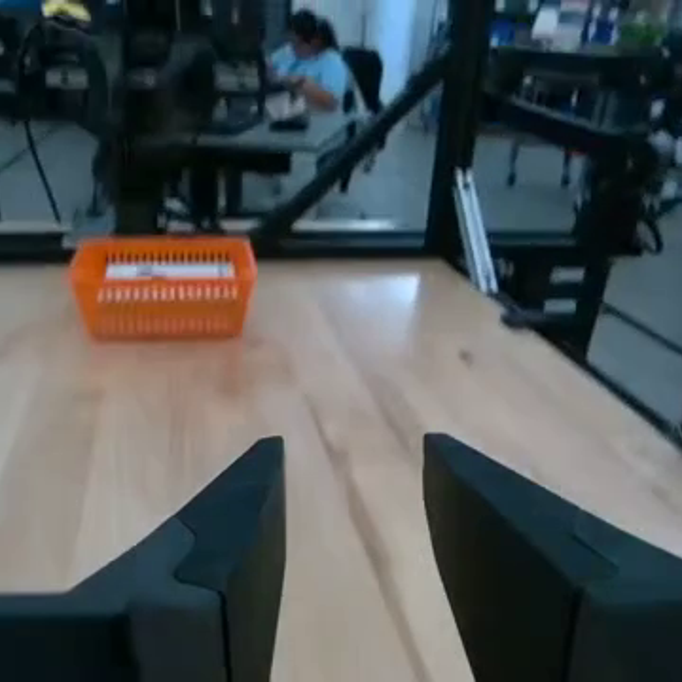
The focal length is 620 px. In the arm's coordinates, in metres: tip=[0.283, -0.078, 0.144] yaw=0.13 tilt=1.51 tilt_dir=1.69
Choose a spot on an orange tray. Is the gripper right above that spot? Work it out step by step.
Orange tray: at (163, 300)
Where the gripper would land: below the picture
Error right in the picture ≈ -0.108 m
Error up in the picture ≈ 0.379 m
Picture right, in the arm's axes = (cos(yaw), sin(yaw)) = (cos(0.13), sin(0.13)) = (0.992, 0.130)
Picture up, in the arm's axes = (-sin(yaw), cos(yaw)) = (-0.130, 0.992)
Move = error right * picture right + error up * picture up = -0.108 * (0.992, 0.130) + 0.379 * (-0.130, 0.992) = (-0.156, 0.362) m
New position = tip + move = (0.283, -0.078) + (-0.156, 0.362) = (0.127, 0.284) m
Length of the move = sqrt((-0.156)^2 + 0.362^2) = 0.394 m
Lined up (within 0.02 m)? 0.394 >= 0.02, so no
